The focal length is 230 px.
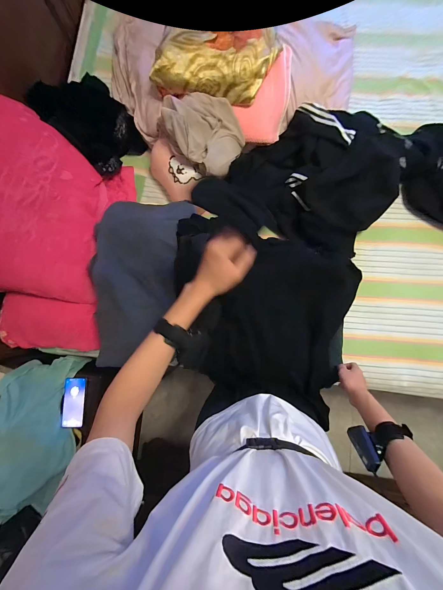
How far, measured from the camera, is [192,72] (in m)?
0.710

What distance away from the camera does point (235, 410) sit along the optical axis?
0.519 meters

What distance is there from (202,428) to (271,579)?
0.359m

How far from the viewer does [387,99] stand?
2.815 feet

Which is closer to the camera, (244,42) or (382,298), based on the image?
(244,42)

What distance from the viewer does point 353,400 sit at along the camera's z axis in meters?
0.528

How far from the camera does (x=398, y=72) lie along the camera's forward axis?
35.67 inches

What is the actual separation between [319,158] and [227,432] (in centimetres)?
84.7

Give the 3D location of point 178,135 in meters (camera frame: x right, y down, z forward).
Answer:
(-0.132, -0.490, 0.703)

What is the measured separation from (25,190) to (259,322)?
820 millimetres

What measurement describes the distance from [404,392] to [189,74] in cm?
123.5

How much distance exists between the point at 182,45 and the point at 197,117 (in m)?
0.211

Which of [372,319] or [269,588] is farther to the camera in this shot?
[372,319]

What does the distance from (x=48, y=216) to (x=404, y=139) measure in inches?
46.63

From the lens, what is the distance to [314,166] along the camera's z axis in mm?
769

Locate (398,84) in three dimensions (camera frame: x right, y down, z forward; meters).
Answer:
(0.701, -0.835, 0.907)

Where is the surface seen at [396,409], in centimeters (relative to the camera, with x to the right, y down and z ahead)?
(108.5, 71.5, 142.1)

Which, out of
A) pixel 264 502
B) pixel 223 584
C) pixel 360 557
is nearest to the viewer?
pixel 223 584

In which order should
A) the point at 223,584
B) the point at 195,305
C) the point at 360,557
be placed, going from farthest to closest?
the point at 195,305, the point at 360,557, the point at 223,584

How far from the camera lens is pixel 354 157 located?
2.368ft

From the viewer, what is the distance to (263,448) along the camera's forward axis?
38.4 cm

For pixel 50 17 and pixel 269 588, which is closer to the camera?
pixel 269 588

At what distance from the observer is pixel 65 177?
0.747 m
